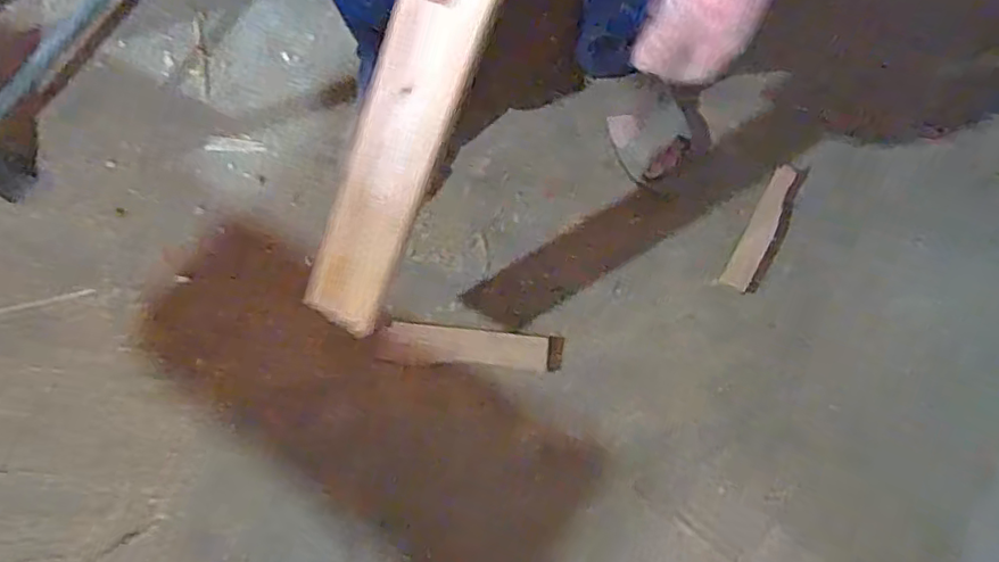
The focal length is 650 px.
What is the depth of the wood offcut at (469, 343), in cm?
74.9
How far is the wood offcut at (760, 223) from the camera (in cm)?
79.7
